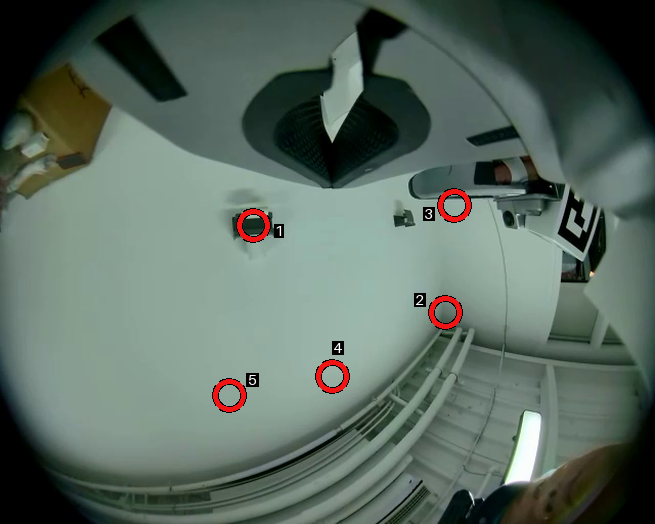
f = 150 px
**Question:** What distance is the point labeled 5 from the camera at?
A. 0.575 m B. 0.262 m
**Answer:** A

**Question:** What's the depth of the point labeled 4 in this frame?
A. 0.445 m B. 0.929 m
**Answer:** B

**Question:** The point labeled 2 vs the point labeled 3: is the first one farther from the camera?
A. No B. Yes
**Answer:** B

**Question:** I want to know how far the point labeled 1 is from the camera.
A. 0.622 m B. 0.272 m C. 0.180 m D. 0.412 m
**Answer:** A

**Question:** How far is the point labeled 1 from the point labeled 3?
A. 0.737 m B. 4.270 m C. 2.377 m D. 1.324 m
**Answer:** C

